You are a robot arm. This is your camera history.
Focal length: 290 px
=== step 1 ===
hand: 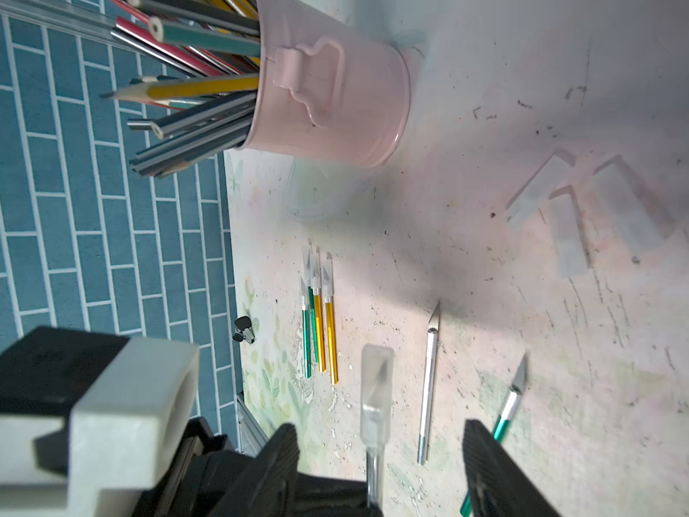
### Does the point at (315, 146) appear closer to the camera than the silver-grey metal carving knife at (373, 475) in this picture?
no

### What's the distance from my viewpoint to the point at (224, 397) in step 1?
Close to 74.8 cm.

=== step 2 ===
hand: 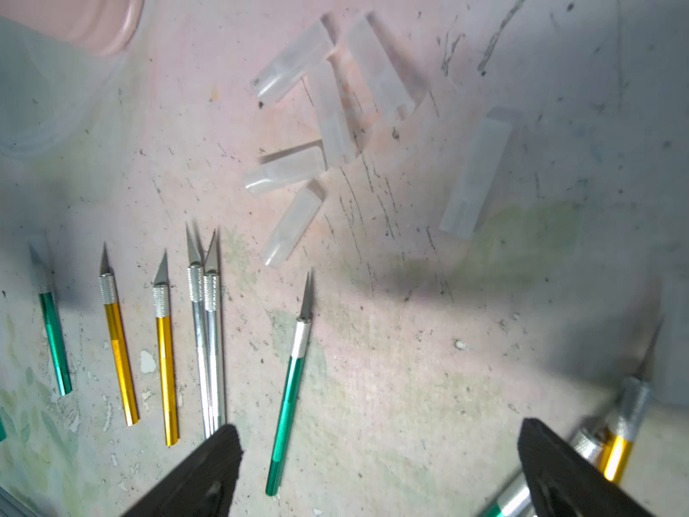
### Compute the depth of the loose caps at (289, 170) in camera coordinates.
Close to 15.3 cm.

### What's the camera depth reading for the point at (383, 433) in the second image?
Around 14.7 cm.

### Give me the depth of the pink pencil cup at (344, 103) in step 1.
Close to 19.6 cm.

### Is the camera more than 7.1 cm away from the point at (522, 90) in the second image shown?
yes

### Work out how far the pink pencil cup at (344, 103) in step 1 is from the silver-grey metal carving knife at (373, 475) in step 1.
approx 19.7 cm

